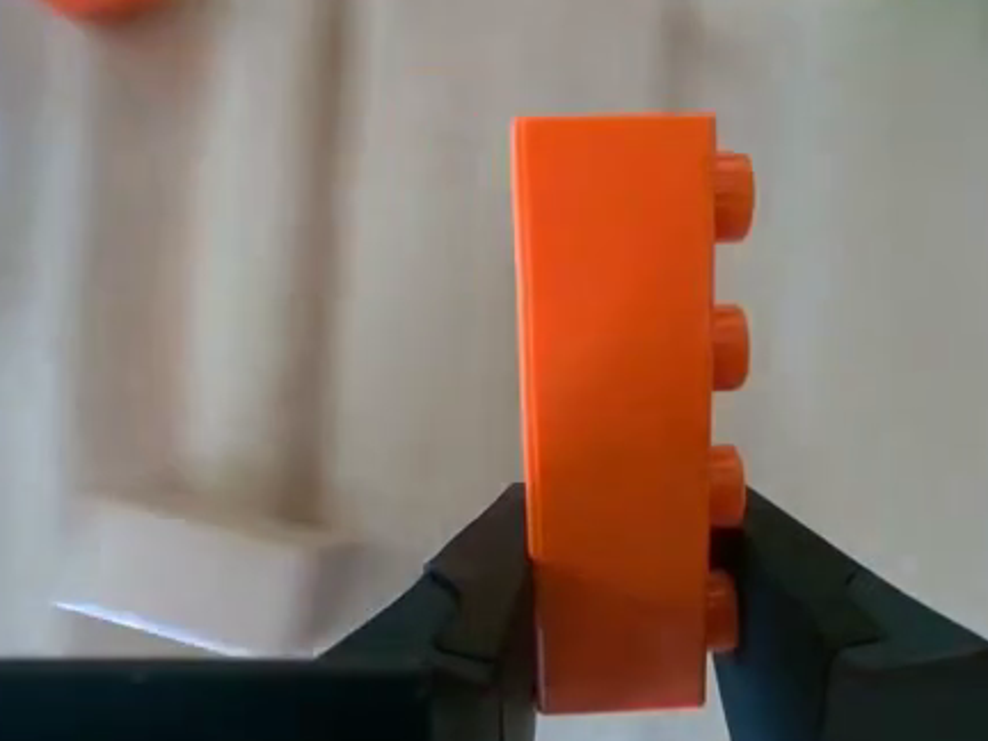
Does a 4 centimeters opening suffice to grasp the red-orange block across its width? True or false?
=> True
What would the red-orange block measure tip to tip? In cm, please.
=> Approx. 6.6 centimeters
